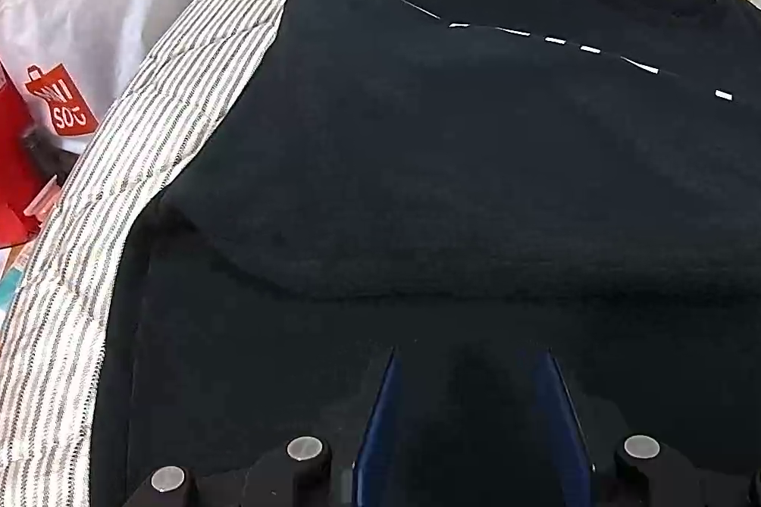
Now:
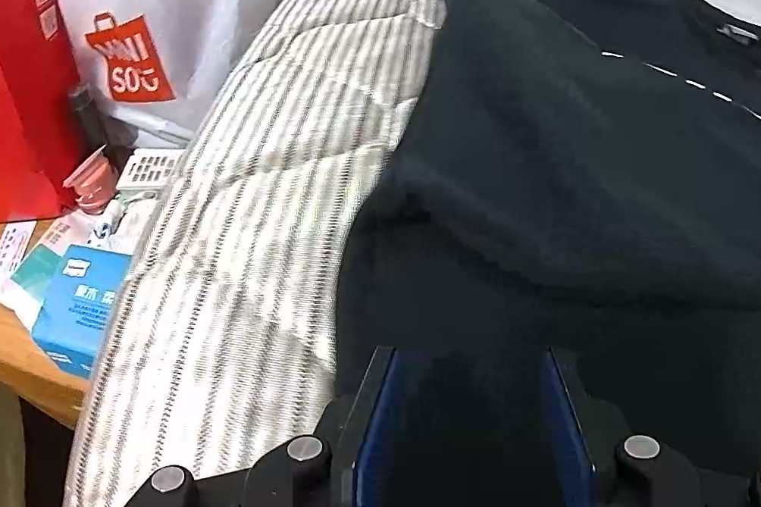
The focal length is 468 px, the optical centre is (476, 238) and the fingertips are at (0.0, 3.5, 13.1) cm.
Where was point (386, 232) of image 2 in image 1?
[161, 240]
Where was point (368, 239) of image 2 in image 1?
[143, 251]
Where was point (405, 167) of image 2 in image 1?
[180, 176]
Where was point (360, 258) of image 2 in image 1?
[136, 269]
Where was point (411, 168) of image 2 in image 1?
[182, 182]
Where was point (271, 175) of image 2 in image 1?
[131, 197]
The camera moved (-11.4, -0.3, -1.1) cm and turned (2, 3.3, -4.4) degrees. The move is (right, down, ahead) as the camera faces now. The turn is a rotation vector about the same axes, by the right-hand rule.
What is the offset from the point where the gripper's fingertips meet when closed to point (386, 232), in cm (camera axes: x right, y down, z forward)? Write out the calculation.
In image 1: (161, 240)
Lens distortion: too large to triangulate
Depth ≈ 17.3 cm
Right of the camera = (x - centre x) * depth / focal length = (386 - 476) * 17.3 / 468 = -3.3 cm
Down from the camera = (y - centre y) * depth / focal length = (232 - 238) * 17.3 / 468 = -0.2 cm
From the fingertips = (right, down, depth) - fingertips = (-3.3, -0.2, 17.3) - (0.0, 3.5, 13.1) = (-3.3, -3.7, 4.2) cm
Would the fingertips close on that exact spot? no
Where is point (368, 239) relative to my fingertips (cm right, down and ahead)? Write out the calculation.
In image 1: (143, 251)
Lens distortion: too large to triangulate
Depth ≈ 17.0 cm
Right of the camera = (x - centre x) * depth / focal length = (368 - 476) * 17.0 / 468 = -3.9 cm
Down from the camera = (y - centre y) * depth / focal length = (239 - 238) * 17.0 / 468 = 0.0 cm
From the fingertips = (right, down, depth) - fingertips = (-3.9, 0.0, 17.0) - (0.0, 3.5, 13.1) = (-3.9, -3.5, 3.9) cm
Would the fingertips close on that exact spot? no
